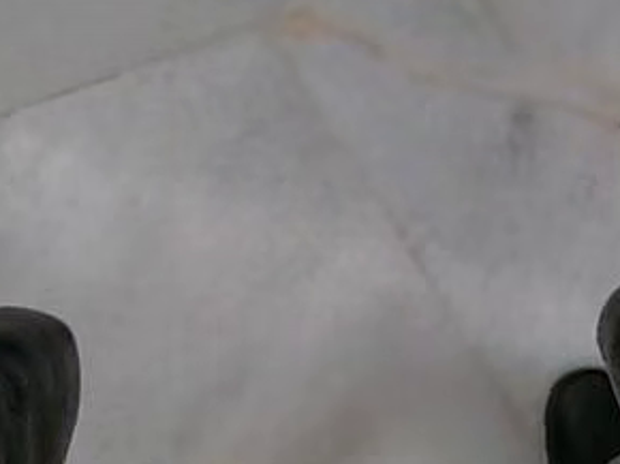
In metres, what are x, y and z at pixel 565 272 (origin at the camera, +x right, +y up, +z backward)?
(0.185, -0.031, -0.639)

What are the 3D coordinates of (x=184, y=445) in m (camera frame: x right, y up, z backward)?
(-0.094, -0.160, -0.644)

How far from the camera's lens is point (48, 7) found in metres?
0.689

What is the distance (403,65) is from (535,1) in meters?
0.107

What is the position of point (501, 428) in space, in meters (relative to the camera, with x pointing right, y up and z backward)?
(0.138, -0.143, -0.629)

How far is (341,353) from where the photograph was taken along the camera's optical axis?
64.4 cm

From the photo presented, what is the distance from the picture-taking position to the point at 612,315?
0.343 feet

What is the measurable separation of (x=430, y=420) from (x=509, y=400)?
5.9 centimetres

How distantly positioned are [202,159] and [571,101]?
276mm

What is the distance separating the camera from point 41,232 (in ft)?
2.207

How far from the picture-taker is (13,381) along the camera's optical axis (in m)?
0.080

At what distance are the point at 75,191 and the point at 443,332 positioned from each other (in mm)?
298

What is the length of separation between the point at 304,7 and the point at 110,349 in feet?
0.976

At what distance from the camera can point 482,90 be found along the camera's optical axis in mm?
657

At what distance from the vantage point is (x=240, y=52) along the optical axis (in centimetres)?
67.4

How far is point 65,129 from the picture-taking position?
679 millimetres

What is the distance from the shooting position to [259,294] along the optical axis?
2.145 feet

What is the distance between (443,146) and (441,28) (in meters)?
0.088
